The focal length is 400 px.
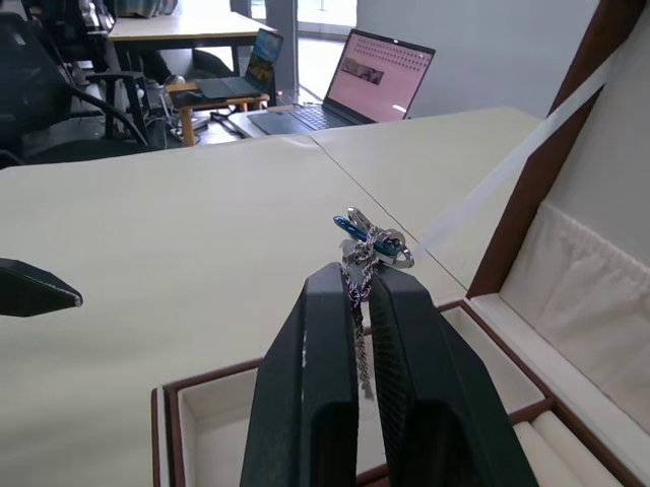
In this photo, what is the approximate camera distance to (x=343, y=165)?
502 millimetres

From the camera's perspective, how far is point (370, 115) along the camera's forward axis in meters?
1.048

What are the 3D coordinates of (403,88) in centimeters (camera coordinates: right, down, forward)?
(19.4, -37.9, 96.4)

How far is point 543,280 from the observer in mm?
201

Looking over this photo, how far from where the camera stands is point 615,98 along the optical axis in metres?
0.166

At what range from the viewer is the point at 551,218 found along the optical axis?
196 millimetres

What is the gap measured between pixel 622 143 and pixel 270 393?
0.597 feet

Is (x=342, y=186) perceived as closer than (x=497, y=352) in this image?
No

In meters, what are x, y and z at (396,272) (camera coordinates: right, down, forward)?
(0.017, 0.007, 0.094)

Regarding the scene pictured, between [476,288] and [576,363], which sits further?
[476,288]

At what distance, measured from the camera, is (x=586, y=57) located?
0.160m

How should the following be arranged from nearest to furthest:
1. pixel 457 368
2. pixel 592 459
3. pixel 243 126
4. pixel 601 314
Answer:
1. pixel 457 368
2. pixel 592 459
3. pixel 601 314
4. pixel 243 126

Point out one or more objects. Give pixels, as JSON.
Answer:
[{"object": "ring clasps", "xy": [364, 244]}]

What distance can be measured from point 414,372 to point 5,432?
9.67 inches

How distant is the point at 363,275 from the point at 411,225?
0.299 m

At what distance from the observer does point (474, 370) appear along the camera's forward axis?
6.7 cm

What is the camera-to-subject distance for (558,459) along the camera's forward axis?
0.485 ft

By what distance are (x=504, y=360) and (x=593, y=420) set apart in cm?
4.1
